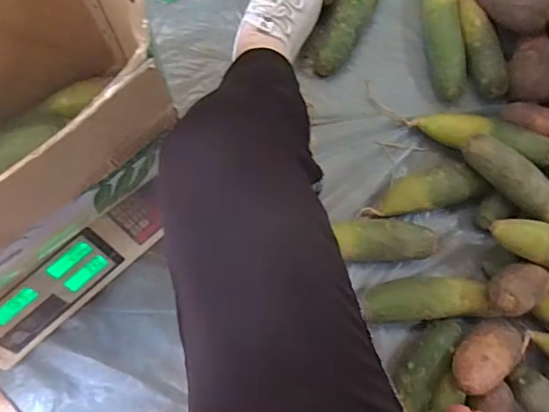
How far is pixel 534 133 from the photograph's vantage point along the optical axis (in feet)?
2.180

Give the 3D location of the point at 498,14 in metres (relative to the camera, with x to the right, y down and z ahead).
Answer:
(0.334, -0.284, 0.701)

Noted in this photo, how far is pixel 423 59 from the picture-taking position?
2.474 ft

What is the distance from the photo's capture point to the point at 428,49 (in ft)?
2.412

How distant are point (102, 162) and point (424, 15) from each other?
56.9cm

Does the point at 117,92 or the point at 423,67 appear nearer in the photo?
the point at 117,92

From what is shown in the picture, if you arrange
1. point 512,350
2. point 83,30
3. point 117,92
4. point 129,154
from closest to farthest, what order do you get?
point 117,92, point 129,154, point 83,30, point 512,350

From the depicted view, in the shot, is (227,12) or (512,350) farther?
(227,12)

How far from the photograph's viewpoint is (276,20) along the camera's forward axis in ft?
2.029

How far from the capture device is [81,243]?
60.5 cm

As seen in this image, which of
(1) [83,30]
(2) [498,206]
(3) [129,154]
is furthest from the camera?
(2) [498,206]

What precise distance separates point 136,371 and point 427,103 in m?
0.596

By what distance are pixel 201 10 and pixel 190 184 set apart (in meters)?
0.502

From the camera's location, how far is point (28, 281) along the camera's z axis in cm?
59.1

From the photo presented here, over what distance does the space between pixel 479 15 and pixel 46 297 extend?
737 mm

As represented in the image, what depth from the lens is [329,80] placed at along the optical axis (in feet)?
2.410

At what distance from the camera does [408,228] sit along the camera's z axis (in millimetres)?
655

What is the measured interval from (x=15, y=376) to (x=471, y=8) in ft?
2.769

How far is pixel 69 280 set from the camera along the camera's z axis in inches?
24.49

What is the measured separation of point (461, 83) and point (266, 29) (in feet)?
1.045

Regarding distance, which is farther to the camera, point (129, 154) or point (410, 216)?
point (410, 216)

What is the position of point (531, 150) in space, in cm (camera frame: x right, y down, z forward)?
(36.7, -7.8, 66.7)

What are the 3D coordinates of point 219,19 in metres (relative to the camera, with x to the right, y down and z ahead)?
(-0.086, -0.289, 0.743)
